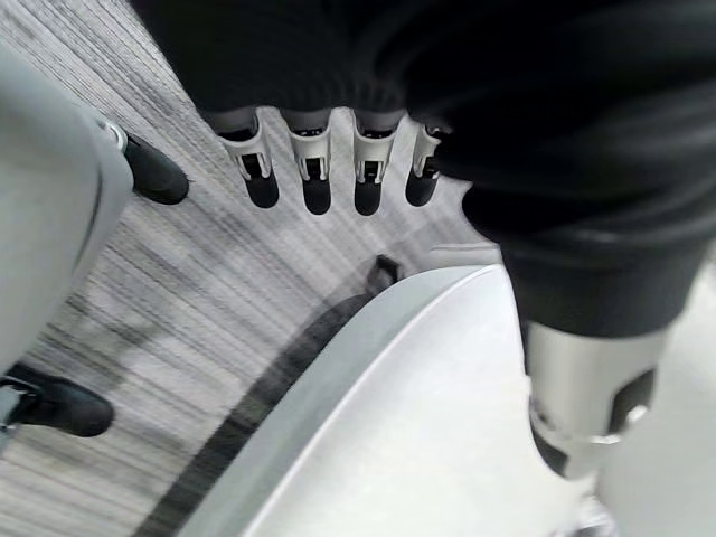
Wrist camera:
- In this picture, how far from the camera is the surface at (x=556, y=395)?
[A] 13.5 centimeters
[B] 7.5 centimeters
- B
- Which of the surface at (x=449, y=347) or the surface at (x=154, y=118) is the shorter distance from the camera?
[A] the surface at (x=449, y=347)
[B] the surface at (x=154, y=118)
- A
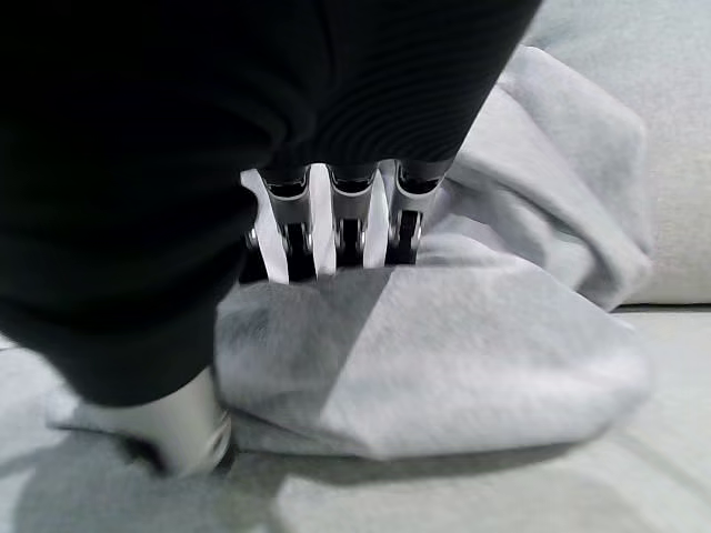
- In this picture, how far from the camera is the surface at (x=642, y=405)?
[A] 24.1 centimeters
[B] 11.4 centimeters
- B
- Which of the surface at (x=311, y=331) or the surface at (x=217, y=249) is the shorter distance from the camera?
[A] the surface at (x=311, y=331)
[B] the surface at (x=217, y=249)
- B
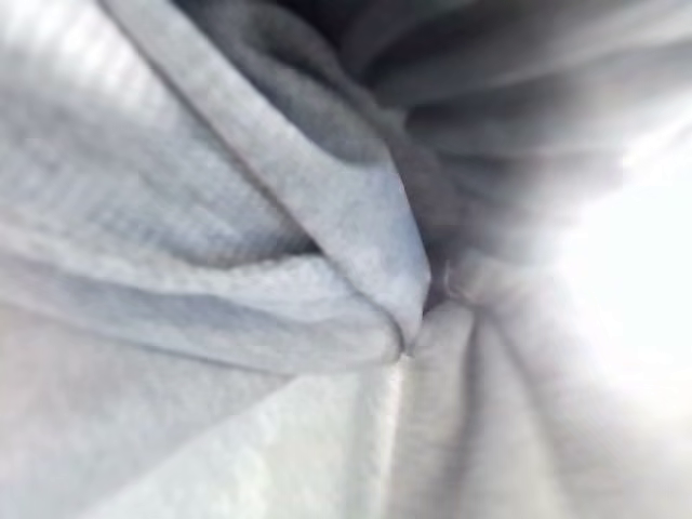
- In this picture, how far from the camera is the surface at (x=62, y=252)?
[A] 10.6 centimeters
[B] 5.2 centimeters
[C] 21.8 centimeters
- B
